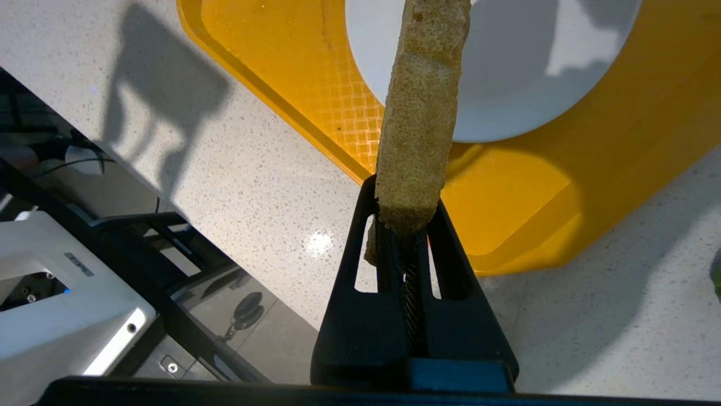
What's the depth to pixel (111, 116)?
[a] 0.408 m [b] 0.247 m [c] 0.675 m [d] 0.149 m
[a] 0.408 m

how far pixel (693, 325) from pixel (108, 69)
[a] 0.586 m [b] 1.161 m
[a] 0.586 m

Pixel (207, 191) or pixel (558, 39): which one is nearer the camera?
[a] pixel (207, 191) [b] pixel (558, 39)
[b] pixel (558, 39)

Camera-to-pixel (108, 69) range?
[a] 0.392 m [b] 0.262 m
[a] 0.392 m

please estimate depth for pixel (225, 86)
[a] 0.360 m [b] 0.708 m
[a] 0.360 m

